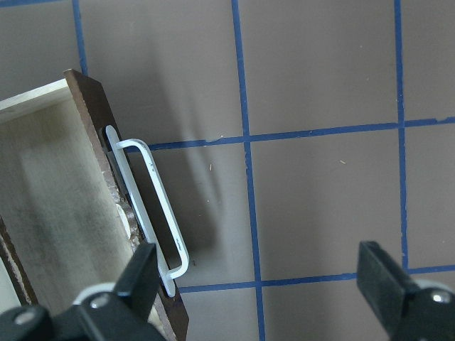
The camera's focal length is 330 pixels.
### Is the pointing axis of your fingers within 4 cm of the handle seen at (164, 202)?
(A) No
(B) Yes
A

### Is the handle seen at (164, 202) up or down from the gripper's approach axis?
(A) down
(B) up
A

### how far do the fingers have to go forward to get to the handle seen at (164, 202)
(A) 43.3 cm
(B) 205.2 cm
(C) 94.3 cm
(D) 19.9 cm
D

